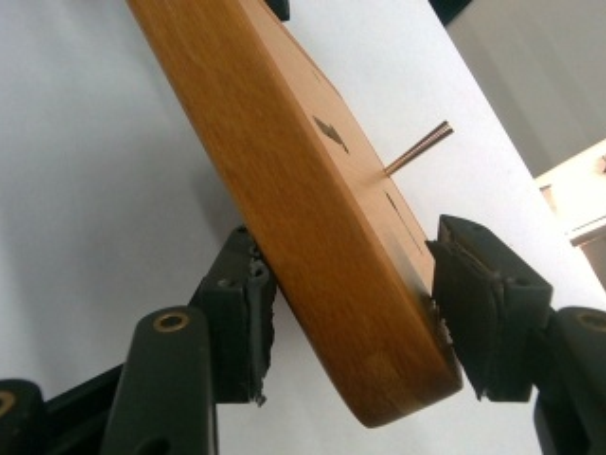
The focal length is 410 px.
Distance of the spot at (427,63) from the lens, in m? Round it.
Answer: 0.39 metres
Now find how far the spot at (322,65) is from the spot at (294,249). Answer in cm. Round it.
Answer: 23 centimetres
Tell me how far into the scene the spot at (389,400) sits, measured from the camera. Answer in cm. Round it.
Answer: 7 centimetres
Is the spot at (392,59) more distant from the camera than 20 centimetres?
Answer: yes
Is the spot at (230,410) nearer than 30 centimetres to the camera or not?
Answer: yes
